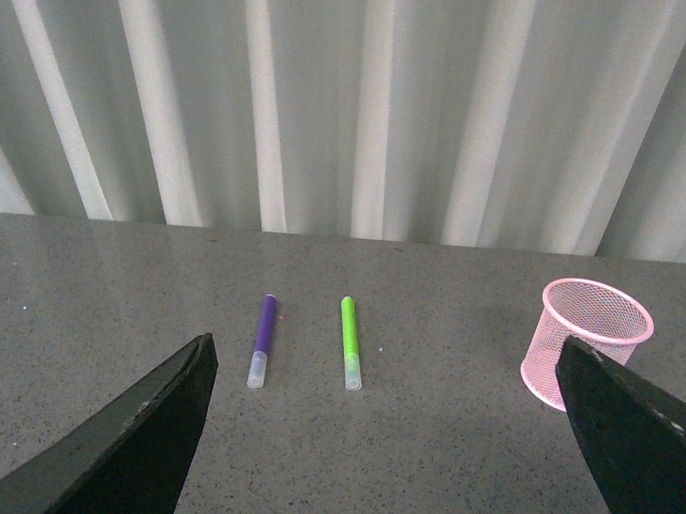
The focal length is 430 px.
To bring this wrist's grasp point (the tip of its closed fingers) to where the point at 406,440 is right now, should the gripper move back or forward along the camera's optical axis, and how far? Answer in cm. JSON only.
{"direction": "forward", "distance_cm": 26.4}

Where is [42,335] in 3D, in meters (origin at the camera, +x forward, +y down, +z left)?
(0.457, 0.078, 0.325)

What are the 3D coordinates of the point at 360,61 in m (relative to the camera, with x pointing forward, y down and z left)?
(0.555, -0.263, -0.023)

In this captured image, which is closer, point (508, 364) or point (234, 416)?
point (234, 416)

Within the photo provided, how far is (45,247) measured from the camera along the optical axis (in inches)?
24.21

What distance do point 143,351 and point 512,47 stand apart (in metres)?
0.544

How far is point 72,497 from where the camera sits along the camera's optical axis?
0.183 feet

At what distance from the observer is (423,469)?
0.344m

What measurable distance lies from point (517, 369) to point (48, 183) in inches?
29.84

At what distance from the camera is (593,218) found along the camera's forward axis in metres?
0.626

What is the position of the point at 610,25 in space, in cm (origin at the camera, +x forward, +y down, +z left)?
(51.0, -28.7, -32.2)

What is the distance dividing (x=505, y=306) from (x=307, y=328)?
252 millimetres

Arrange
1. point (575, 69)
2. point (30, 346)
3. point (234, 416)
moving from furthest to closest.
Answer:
point (575, 69)
point (30, 346)
point (234, 416)

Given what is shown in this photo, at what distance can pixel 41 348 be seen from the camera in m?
0.442

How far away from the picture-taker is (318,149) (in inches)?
25.10

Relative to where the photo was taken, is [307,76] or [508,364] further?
[307,76]

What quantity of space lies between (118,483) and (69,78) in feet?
2.180

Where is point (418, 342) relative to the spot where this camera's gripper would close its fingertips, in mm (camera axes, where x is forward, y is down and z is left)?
(375, 67, -75)

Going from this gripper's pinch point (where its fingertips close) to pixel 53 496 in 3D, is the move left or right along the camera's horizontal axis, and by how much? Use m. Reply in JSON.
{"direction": "left", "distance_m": 0.047}

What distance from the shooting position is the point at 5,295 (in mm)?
517

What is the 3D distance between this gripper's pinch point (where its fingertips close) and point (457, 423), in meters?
0.322

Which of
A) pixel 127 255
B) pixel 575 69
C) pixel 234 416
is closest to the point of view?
pixel 234 416

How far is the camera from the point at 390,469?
0.343 metres

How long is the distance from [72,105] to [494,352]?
632 millimetres

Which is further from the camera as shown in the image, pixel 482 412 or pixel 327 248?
pixel 327 248

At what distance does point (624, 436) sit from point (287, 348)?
402 millimetres

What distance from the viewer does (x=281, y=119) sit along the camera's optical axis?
58.2cm
